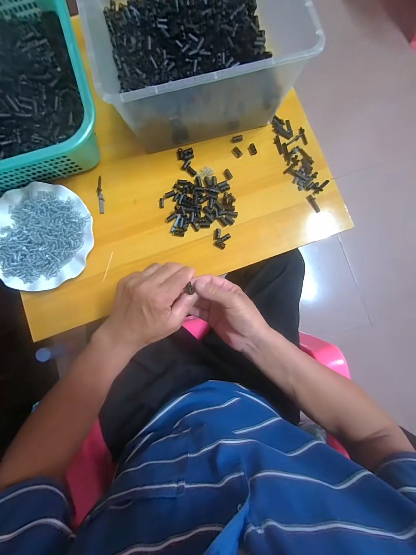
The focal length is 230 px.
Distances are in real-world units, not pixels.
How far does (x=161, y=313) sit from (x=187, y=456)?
0.169 meters

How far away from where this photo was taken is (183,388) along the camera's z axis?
1.453 feet

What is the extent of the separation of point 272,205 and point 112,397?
46.4 centimetres

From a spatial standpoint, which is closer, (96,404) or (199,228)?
(96,404)

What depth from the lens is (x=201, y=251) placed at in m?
0.409

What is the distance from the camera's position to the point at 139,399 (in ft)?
1.370

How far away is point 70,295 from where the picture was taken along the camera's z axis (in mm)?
394

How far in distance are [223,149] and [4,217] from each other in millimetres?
405

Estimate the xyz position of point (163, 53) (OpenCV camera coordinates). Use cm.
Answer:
(-7.9, -39.8, 40.5)

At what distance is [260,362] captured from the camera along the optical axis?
1.065 ft

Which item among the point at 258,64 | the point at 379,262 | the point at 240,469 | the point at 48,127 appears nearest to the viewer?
the point at 240,469

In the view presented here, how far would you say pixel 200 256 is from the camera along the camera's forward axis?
409mm

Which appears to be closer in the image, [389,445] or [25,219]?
[389,445]

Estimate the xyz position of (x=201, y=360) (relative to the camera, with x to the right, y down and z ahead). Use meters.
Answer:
(-0.013, 0.169, 0.467)

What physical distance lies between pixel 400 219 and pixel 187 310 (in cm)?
157.9

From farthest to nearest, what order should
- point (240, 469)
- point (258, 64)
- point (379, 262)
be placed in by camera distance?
point (379, 262)
point (258, 64)
point (240, 469)

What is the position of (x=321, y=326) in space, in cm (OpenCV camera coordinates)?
(71.5, 30.6, 143.5)

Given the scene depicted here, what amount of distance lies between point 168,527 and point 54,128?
549 millimetres

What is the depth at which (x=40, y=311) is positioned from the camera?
39.0 centimetres

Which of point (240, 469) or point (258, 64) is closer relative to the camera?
point (240, 469)

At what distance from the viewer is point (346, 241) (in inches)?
66.23

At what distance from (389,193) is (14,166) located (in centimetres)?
172.9

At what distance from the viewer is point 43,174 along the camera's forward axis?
38.3cm
